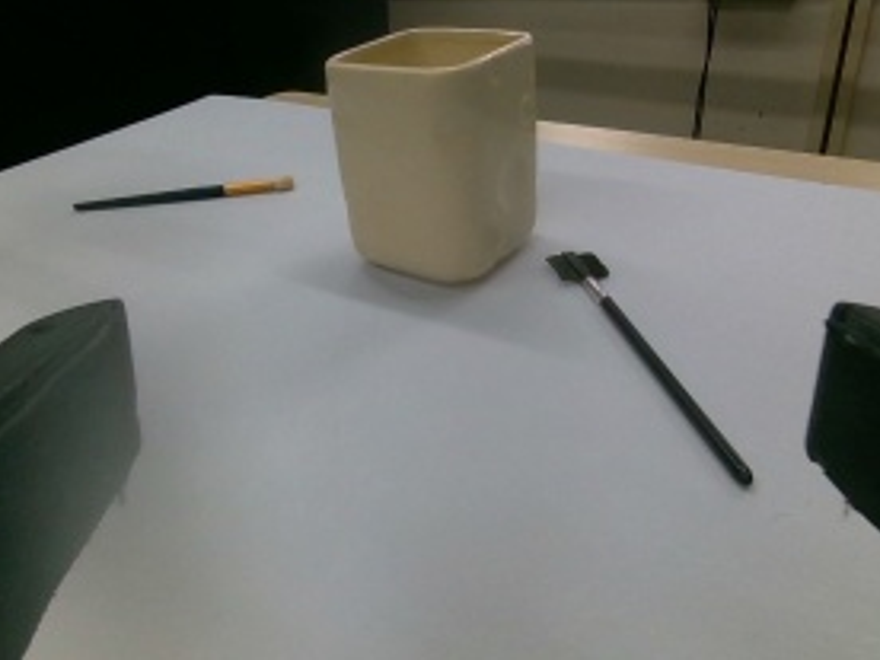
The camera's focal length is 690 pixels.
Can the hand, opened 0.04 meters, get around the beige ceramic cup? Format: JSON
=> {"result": false}
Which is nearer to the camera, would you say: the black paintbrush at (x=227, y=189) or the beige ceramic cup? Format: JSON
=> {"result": "beige ceramic cup"}
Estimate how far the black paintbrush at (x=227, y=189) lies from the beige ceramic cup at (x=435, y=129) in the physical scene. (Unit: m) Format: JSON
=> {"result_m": 0.232}
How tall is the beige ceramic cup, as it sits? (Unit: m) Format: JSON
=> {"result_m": 0.112}
